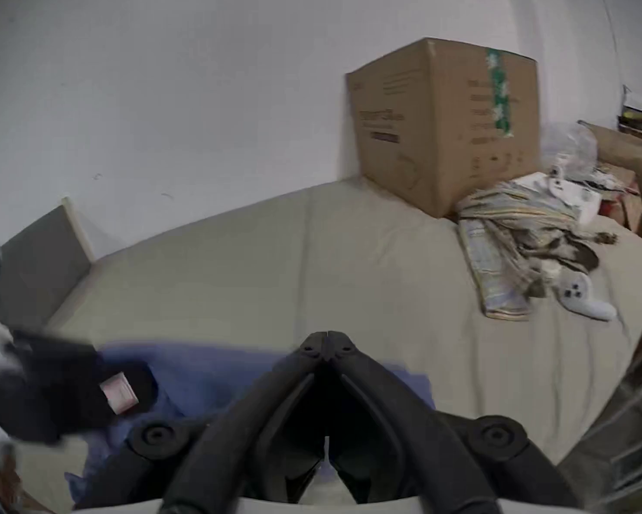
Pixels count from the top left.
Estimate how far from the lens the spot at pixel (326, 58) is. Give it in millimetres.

838 millimeters

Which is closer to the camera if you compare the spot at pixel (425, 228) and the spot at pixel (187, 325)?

the spot at pixel (187, 325)

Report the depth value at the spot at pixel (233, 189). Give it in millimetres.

1037 millimeters

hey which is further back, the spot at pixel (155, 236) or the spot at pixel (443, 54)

the spot at pixel (155, 236)

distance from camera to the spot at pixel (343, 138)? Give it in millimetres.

1046 millimeters

